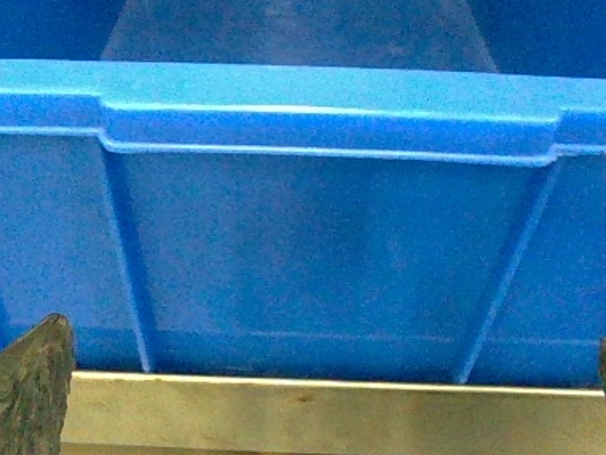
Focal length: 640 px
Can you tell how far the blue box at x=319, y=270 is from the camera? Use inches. It's roughly 8.6 in from the lens.
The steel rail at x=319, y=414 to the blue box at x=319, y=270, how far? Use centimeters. My estimate is 8.0 cm.
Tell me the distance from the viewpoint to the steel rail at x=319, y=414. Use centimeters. It's roughly 26.8 cm from the lens.
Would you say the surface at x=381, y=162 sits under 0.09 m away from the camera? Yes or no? no
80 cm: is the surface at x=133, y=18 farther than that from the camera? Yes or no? no
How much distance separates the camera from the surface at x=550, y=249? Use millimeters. About 210 mm from the camera.
